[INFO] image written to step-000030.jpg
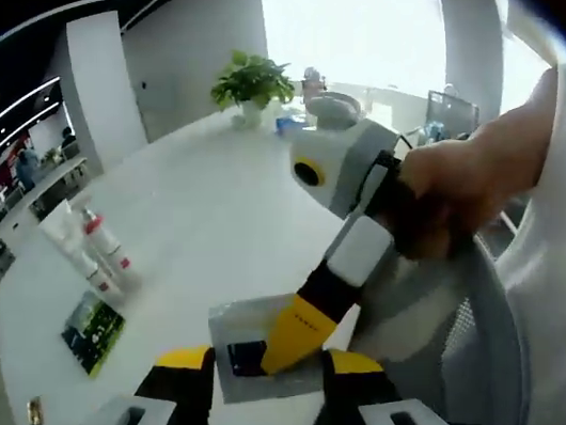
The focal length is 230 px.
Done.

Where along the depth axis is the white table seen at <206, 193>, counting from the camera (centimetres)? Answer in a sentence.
It's roughly 51.6 centimetres from the lens.
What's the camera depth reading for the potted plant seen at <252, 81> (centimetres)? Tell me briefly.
88.1 centimetres, roughly.
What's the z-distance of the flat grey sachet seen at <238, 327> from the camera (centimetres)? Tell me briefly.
Close to 11.3 centimetres.
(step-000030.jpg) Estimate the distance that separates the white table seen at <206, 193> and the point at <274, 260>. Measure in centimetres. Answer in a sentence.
The distance is about 27.3 centimetres.
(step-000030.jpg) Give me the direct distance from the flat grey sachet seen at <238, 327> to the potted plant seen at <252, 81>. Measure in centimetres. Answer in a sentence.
It comes to 101.3 centimetres.
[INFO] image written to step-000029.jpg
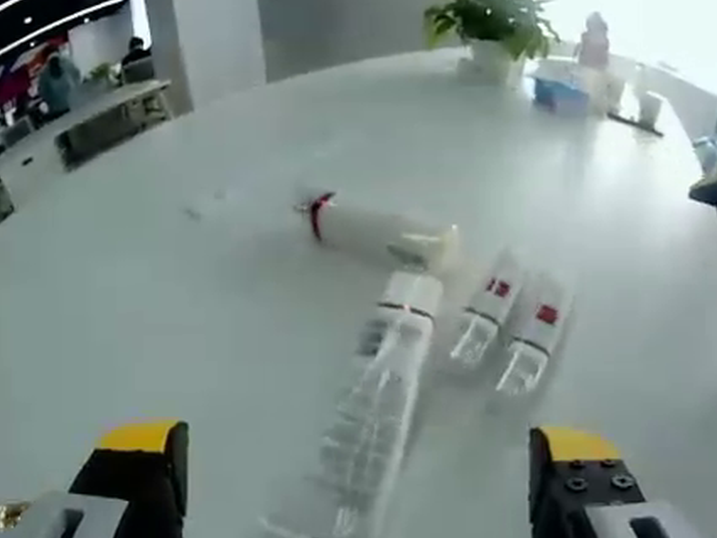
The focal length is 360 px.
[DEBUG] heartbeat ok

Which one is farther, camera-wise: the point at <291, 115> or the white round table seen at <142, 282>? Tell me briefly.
The point at <291, 115>.
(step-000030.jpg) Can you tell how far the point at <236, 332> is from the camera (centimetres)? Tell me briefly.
11.2 centimetres from the camera.
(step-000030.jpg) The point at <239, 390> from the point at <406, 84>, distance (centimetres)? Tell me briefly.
About 238.4 centimetres, straight-line.
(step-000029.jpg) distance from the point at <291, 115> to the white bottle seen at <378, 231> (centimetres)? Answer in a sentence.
They're about 49.6 centimetres apart.
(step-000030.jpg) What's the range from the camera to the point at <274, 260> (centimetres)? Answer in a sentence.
It's roughly 33.8 centimetres from the lens.
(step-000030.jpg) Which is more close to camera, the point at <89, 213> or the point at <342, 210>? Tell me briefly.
Closer: the point at <342, 210>
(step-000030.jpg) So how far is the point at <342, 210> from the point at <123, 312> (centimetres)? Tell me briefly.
roughly 34.6 centimetres
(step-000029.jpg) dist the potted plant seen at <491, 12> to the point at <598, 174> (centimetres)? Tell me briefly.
Roughly 62.0 centimetres in a straight line.
